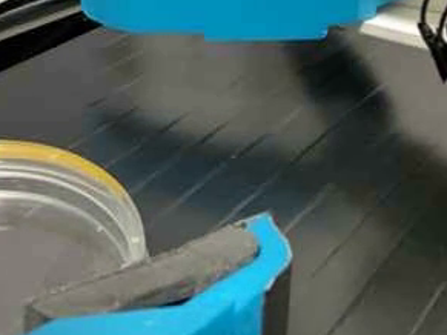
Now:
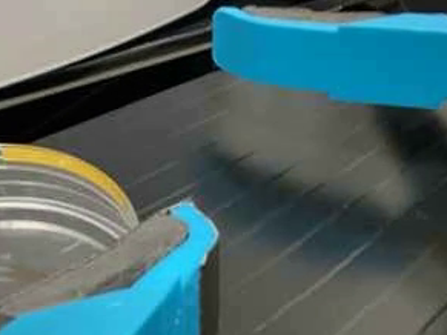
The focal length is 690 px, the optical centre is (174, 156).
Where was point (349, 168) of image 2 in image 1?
[241, 113]
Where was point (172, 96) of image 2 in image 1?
[52, 57]
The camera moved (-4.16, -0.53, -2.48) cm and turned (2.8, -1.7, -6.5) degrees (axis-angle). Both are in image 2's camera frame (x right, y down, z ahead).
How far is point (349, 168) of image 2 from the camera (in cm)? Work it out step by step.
Match in image 1: (241, 113)
Lens distortion: small
With the camera's turn undone = (241, 113) rotated by (-2.8, 1.7, 6.5) degrees = (264, 156)
Disparity in x = 264 - 349 = -85 px
Pixels from centre = 264 - 174 = 90 px
Depth = (focal length · move right - pixels from centre · move ahead) / disparity = (690 · (-4.16) - 90 · (-2.48)) / (-85) = (-2870.4 - (-223.2)) / (-85) = -2647.2 / (-85) = 31.1 cm
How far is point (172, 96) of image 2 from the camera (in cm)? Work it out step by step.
Match in image 1: (52, 57)
Lens distortion: small
With the camera's turn undone = (52, 57) rotated by (-2.8, 1.7, 6.5) degrees = (84, 80)
Disparity in x = 84 - 172 = -88 px
Pixels from centre = 84 - 174 = -90 px
Depth = (focal length · move right - pixels from centre · move ahead) / disparity = (690 · (-4.16) - (-90) · (-2.48)) / (-88) = (-2870.4 - 223.2) / (-88) = -3093.6 / (-88) = 35.2 cm
